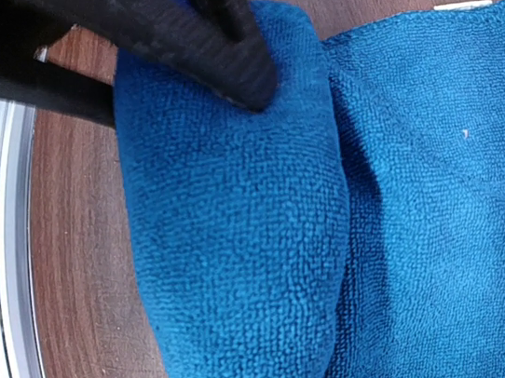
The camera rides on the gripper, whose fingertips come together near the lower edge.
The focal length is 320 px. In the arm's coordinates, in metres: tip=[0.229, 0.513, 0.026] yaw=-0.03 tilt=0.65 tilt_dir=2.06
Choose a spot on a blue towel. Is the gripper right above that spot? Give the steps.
Blue towel: at (328, 241)
Going straight down, the gripper lands at: (244, 364)
Offset right in the image ~ 0.032 m
Offset up in the image ~ 0.041 m
Image right, in the arm's axes = (cos(yaw), sin(yaw)) = (cos(-0.03), sin(-0.03)) = (1.000, -0.030)
Image up, in the arm's axes = (-sin(yaw), cos(yaw)) = (0.030, 1.000)
Move = offset right * image right + offset up * image up = 0.032 * (1.000, -0.030) + 0.041 * (0.030, 1.000) = (0.033, 0.040) m
New position = tip + move = (0.229, 0.513) + (0.033, 0.040) = (0.262, 0.553) m
Distance to move = sqrt(0.033**2 + 0.040**2) = 0.052 m
Lined up (within 0.02 m)? 0.052 >= 0.02, so no
